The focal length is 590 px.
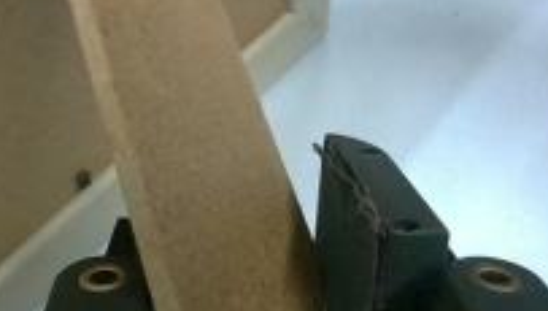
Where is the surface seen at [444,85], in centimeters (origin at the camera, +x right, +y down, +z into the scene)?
(6.5, -2.7, 23.7)

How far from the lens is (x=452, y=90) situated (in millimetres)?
235

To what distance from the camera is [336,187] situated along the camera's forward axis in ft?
0.308

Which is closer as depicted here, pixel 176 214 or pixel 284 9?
pixel 176 214

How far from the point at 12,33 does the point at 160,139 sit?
3.50 inches

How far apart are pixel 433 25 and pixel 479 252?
4.10 inches

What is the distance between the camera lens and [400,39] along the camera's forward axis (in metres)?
0.249

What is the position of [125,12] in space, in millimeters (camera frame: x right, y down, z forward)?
(-20, -19, 79)

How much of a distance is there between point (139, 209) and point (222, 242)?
13mm

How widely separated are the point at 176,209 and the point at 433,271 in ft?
0.110

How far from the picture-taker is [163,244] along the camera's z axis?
68 millimetres

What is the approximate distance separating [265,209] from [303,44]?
16.2 cm

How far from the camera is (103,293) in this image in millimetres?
68

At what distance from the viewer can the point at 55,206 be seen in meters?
0.177

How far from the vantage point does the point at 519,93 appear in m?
0.238

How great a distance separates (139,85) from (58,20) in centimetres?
8.9

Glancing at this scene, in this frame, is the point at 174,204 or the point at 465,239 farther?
the point at 465,239

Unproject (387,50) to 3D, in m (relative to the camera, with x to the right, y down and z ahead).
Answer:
(0.045, -0.043, 0.245)

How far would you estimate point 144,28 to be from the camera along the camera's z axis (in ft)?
0.264

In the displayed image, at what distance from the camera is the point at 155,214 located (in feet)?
0.226
